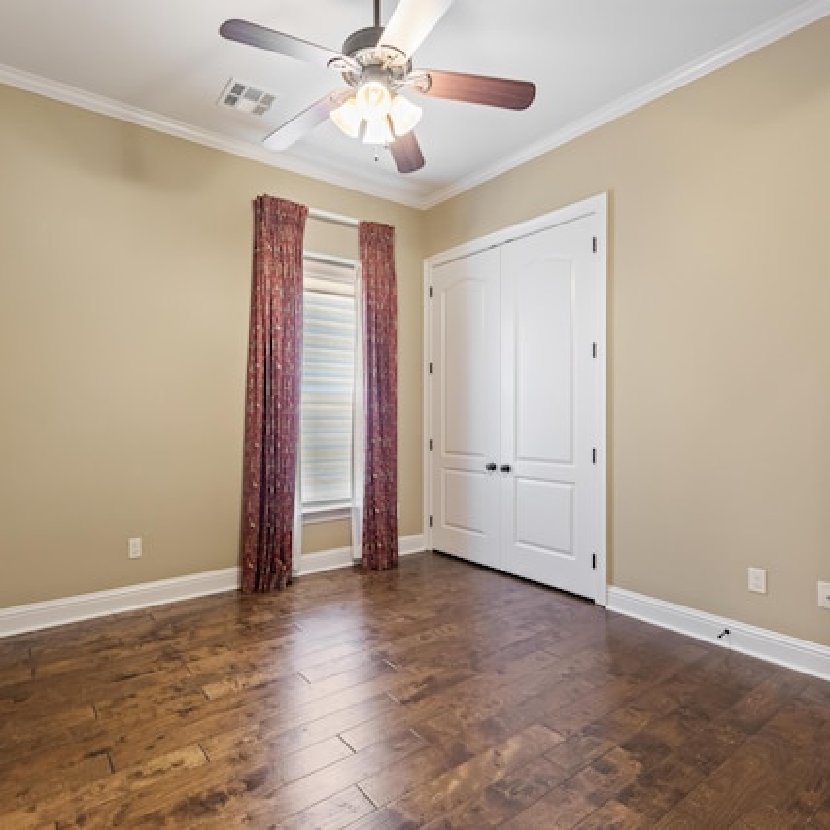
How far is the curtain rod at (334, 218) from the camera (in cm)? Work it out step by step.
Endpoints: (308, 212), (359, 224)
Physical size ≈ 41.1 cm
Size in pixels = √((359 − 308)² + (224 − 212)²) = 52 px
Focal length ≈ 510 px
Distance = focal length × physical size / size in pixels = 510 × 41.1 / 52 = 403.1 cm
